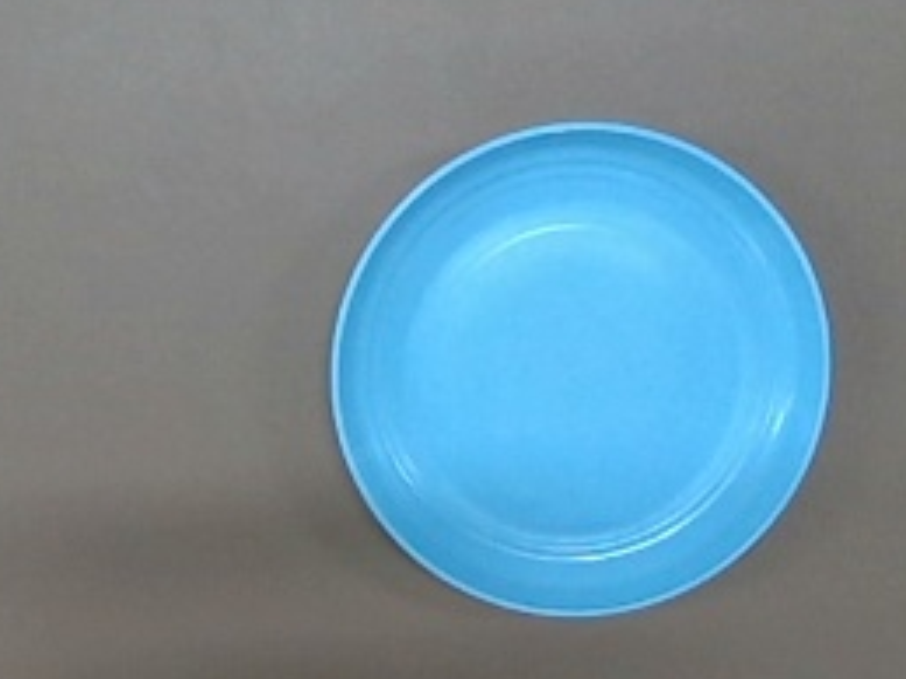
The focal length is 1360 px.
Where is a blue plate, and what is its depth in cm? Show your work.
Pixel: (585, 320)
Edge pixels: (334, 369), (827, 369)
Size in pixels = 827 − 334 = 493 px
Actual size ≈ 19.5 cm
Depth = focal length × actual size / size in pixels = 1360 × 19.5 / 493 = 53.8 cm
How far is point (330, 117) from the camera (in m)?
0.544
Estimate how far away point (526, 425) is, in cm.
55.7
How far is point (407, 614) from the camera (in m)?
0.576
